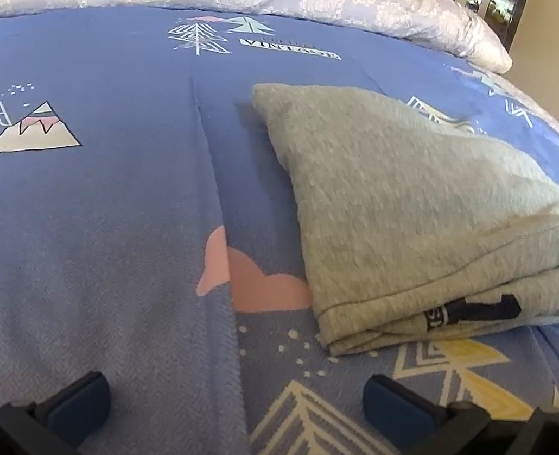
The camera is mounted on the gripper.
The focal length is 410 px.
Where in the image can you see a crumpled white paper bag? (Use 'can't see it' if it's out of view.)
can't see it
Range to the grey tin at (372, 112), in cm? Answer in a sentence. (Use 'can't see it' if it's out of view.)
can't see it
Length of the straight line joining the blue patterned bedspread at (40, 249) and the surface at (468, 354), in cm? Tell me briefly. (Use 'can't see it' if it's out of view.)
About 22.8 cm.
